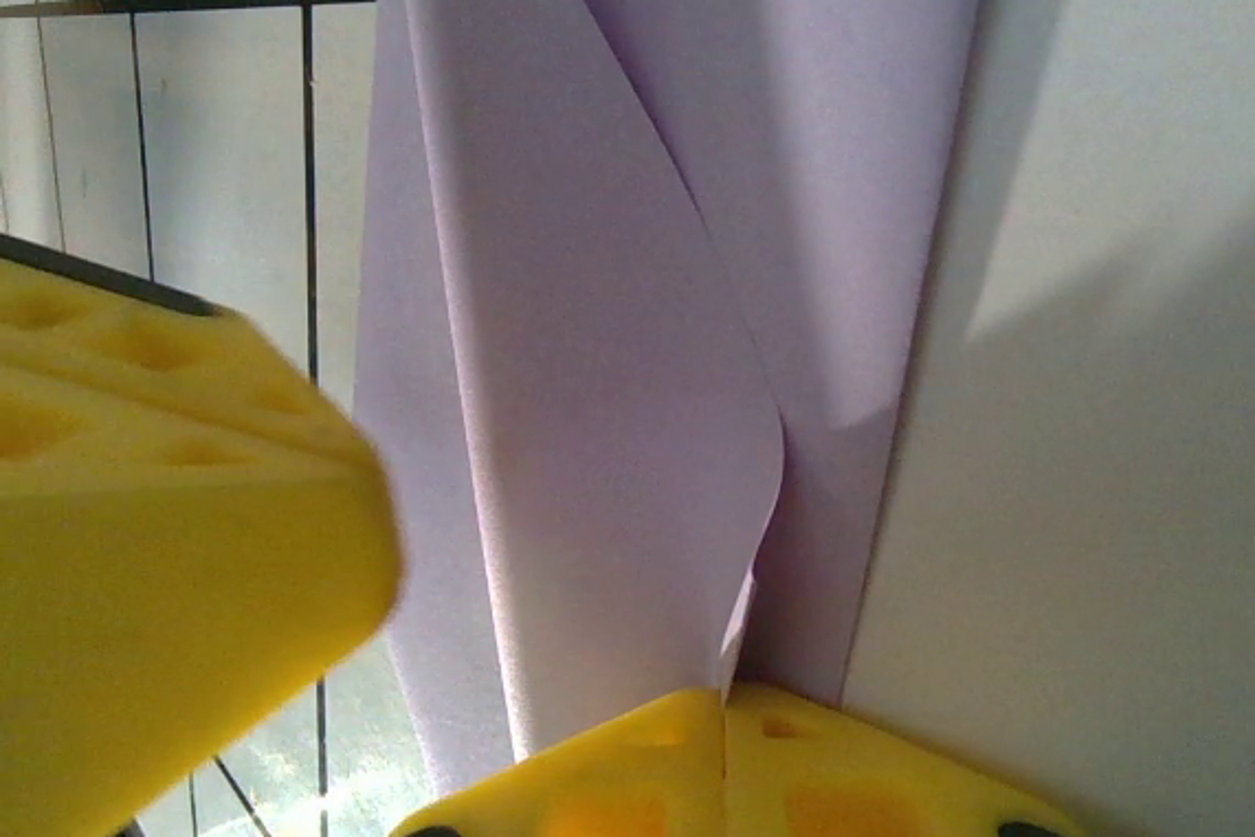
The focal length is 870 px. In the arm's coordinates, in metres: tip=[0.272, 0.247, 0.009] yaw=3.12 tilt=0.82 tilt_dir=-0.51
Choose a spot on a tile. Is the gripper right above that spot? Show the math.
Tile: at (223, 91)
Where the gripper would land: (739, 724)
Offset right in the image ≈ -0.132 m
Offset up in the image ≈ 0.092 m
Image right, in the arm's axes = (cos(yaw), sin(yaw)) = (cos(3.12), sin(3.12)) = (-1.000, 0.022)
Image up, in the arm's axes = (-sin(yaw), cos(yaw)) = (-0.022, -1.000)
Move = offset right * image right + offset up * image up = -0.132 * (-1.000, 0.022) + 0.092 * (-0.022, -1.000) = (0.130, -0.095) m
Target = tip + move = (0.272, 0.247) + (0.130, -0.095) = (0.402, 0.152) m
Length of the move = sqrt(0.130^2 + (-0.095)^2) = 0.161 m
Lined up (within 0.02 m)? 0.161 >= 0.02, so no
